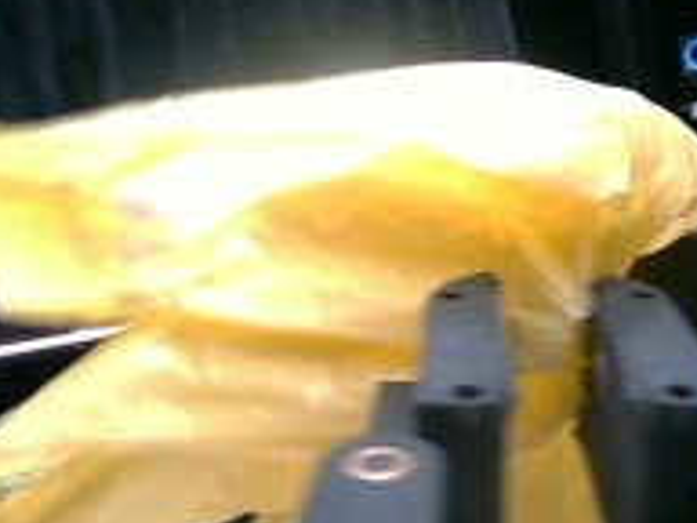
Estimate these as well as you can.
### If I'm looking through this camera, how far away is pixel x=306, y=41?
Around 233 centimetres.

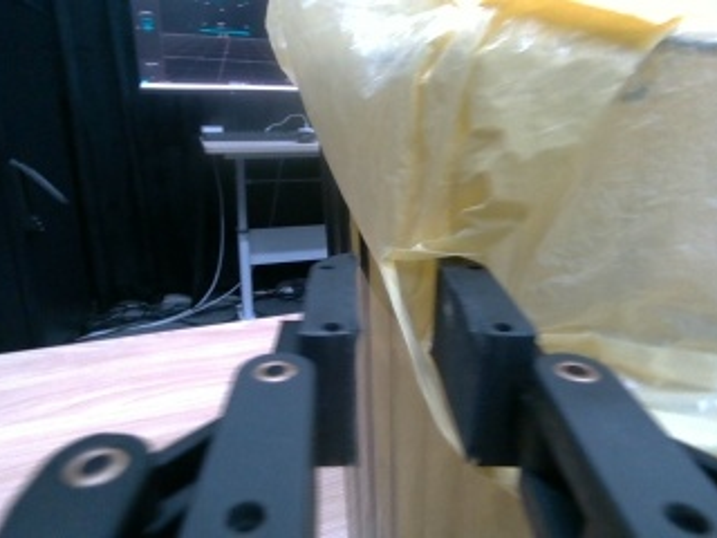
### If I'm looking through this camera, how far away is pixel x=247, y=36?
Around 166 centimetres.

